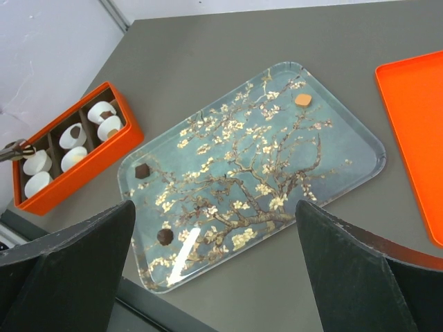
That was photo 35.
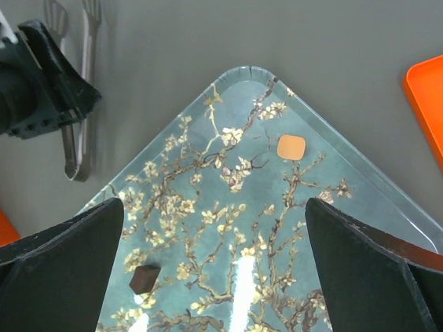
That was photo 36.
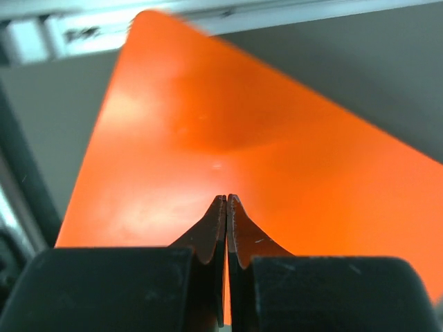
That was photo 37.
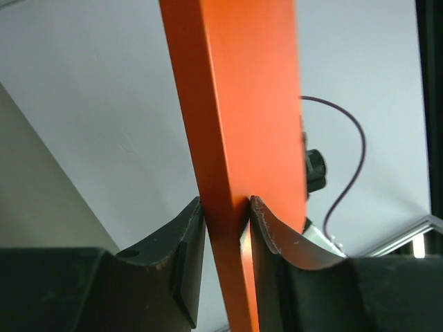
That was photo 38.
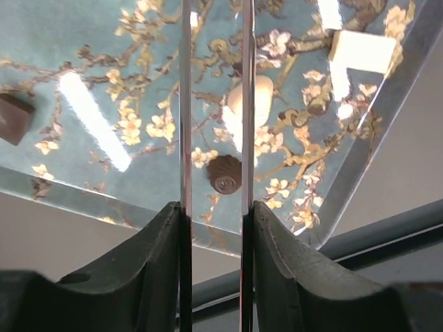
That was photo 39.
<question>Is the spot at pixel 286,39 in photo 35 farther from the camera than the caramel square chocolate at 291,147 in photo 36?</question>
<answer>Yes</answer>
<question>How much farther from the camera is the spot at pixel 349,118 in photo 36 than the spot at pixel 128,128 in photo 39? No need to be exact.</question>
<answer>69 millimetres</answer>
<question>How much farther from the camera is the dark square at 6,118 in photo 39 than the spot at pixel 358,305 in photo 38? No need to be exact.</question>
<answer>201 millimetres</answer>
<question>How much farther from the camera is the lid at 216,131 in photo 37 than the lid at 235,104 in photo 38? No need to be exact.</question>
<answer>50 millimetres</answer>
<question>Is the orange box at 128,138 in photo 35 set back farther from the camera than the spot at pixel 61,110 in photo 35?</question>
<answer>No</answer>
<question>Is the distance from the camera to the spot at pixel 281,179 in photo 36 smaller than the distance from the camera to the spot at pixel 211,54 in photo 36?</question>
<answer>Yes</answer>
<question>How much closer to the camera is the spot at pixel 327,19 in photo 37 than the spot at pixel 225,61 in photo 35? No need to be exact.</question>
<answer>451 millimetres</answer>
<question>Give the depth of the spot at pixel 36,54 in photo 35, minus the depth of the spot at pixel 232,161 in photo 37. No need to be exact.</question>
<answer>569 millimetres</answer>
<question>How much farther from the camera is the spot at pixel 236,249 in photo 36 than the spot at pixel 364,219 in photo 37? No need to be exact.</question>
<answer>122 millimetres</answer>
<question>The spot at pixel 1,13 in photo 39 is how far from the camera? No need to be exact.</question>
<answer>223 millimetres</answer>
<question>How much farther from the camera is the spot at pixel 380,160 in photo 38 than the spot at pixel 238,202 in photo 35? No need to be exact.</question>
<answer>360 millimetres</answer>
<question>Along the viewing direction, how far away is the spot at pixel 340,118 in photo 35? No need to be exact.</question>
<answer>471 millimetres</answer>
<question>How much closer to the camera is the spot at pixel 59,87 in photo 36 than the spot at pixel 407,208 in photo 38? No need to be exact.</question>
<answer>637 millimetres</answer>
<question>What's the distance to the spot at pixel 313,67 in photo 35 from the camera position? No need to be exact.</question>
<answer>550 millimetres</answer>
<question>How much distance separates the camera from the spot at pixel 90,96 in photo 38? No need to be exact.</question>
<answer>558 millimetres</answer>
